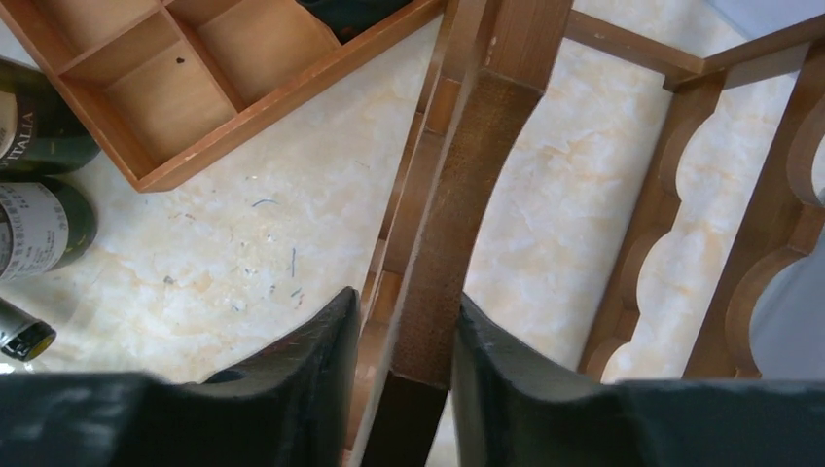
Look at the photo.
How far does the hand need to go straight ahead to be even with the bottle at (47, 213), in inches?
~4.4 in

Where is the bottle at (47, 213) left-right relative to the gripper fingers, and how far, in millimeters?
left by 240 mm

